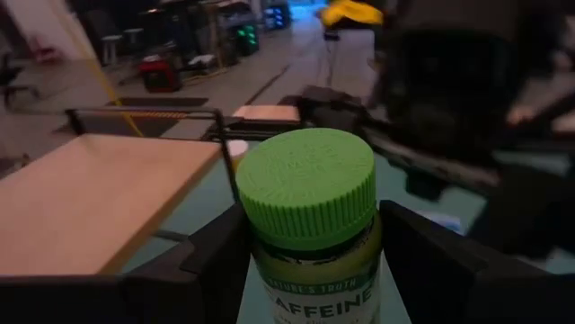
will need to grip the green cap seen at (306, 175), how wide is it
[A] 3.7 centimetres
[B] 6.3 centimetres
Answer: [A]
